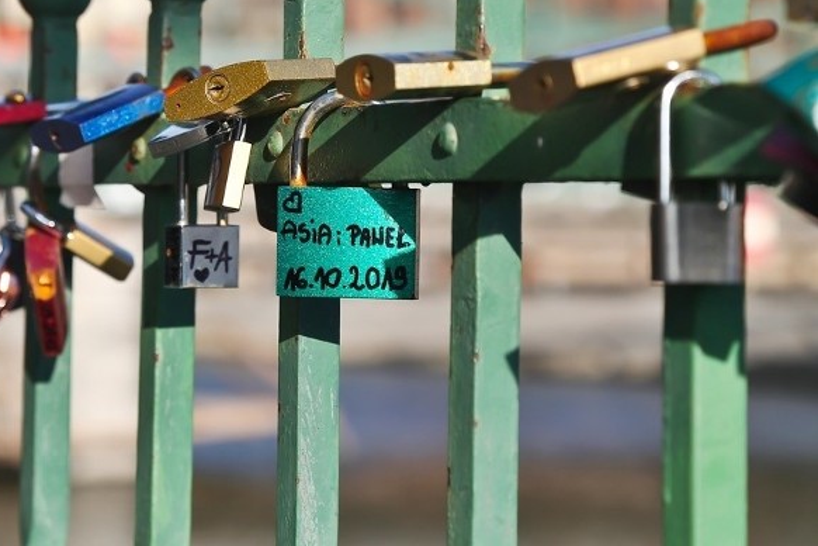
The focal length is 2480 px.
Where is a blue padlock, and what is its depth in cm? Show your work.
Pixel: (99, 117)
Edge pixels: (33, 142), (163, 93)
Size in the image = √((163 - 33)² + (142 - 93)²) = 139 px
Actual size ≈ 5.0 cm
Depth = focal length × actual size / size in the image = 2480 × 5.0 / 139 = 89.2 cm
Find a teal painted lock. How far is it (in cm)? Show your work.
Pixel: (343, 230)
Edge pixels: (294, 132), (380, 297)
Size in the image = √((380 - 294)² + (297 - 132)²) = 186 px
Actual size ≈ 5.9 cm
Depth = focal length × actual size / size in the image = 2480 × 5.9 / 186 = 78.7 cm
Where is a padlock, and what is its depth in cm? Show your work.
Pixel: (626, 61)
Edge pixels: (510, 92), (775, 24)
Size in the image = √((775 - 510)² + (92 - 24)²) = 274 px
Actual size ≈ 7.7 cm
Depth = focal length × actual size / size in the image = 2480 × 7.7 / 274 = 69.7 cm
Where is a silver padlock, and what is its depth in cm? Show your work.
Pixel: (695, 221)
Edge pixels: (675, 75), (703, 283)
Size in the image = √((703 - 675)² + (283 - 75)²) = 210 px
Actual size ≈ 5.8 cm
Depth = focal length × actual size / size in the image = 2480 × 5.8 / 210 = 68.5 cm
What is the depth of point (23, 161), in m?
0.99
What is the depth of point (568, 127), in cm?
74.9
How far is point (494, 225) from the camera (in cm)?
79.1
